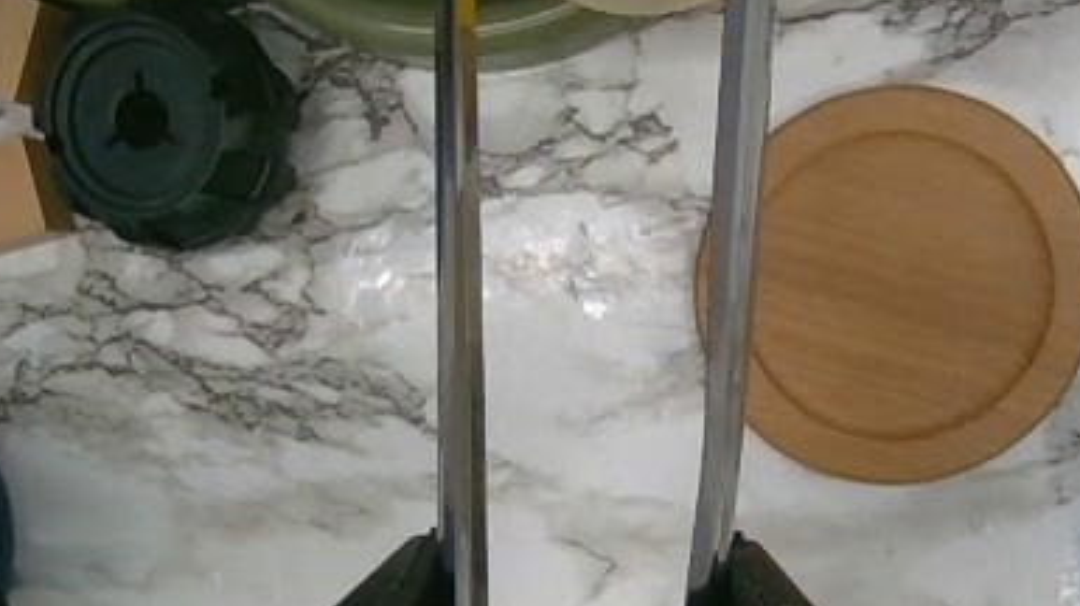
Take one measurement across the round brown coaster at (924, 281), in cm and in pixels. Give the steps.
Real size: about 8.8 cm
Edge pixels: (912, 483), (941, 91)
Size in the image = sqrt((941 - 912)^2 + (483 - 91)^2) = 393 px
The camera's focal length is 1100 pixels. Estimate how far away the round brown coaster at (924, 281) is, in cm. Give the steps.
Depth = focal length * real size / size in the image = 1100 * 8.8 / 393 = 24.6 cm
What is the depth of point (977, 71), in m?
0.25
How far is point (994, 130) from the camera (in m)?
0.24
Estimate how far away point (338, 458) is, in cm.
28.5
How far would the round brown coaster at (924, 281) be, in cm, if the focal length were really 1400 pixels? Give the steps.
Depth = focal length * real size / size in the image = 1400 * 8.8 / 393 = 31.3 cm
